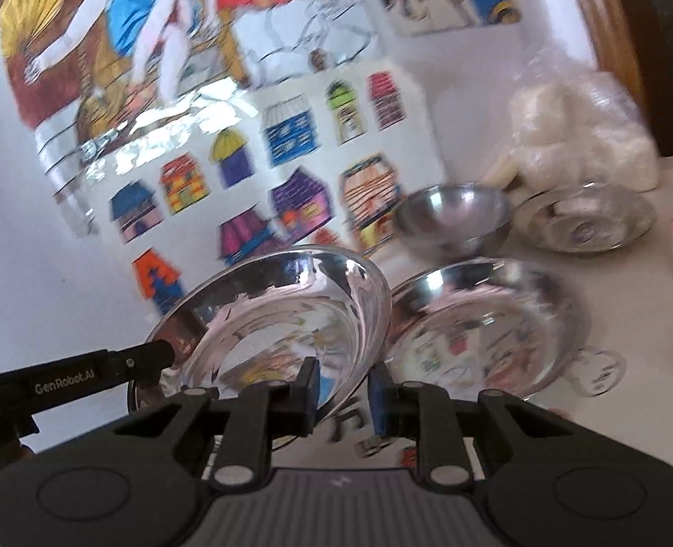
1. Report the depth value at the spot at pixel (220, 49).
29.2 centimetres
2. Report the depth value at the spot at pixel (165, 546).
3.5 centimetres
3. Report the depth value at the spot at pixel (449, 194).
38.2 centimetres
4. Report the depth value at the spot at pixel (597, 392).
17.5 centimetres
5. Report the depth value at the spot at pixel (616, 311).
21.9 centimetres
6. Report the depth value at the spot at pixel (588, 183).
36.8 centimetres
